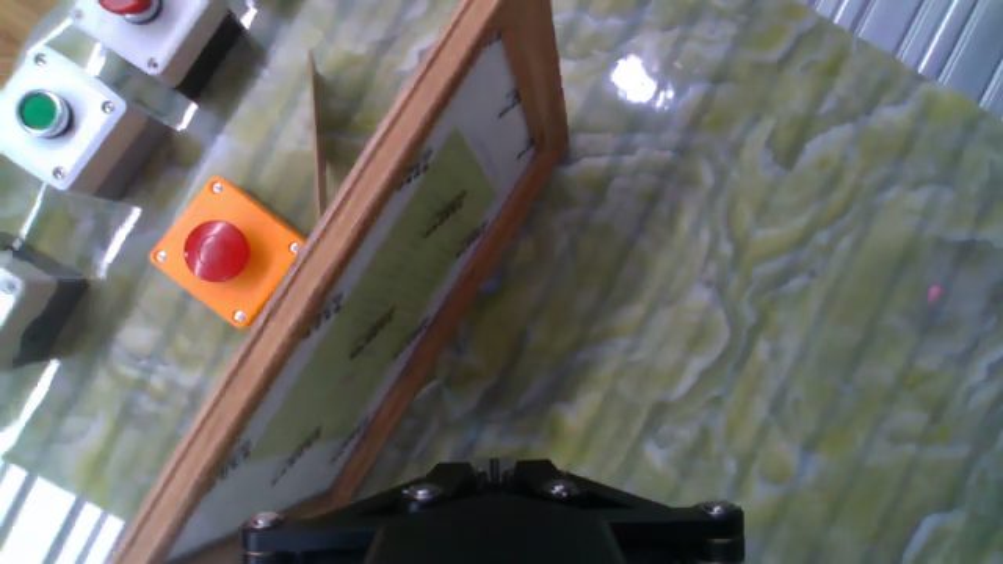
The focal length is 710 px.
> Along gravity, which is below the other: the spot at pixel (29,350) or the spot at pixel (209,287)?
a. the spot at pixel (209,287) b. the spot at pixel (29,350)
b. the spot at pixel (29,350)
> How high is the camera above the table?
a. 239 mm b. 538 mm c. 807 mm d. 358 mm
b. 538 mm
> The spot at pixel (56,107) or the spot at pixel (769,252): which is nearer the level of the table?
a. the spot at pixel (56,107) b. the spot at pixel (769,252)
b. the spot at pixel (769,252)
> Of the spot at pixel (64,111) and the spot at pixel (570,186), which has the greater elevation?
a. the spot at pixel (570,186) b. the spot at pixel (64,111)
b. the spot at pixel (64,111)
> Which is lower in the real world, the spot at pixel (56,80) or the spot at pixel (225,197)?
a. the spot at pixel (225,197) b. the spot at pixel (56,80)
a. the spot at pixel (225,197)
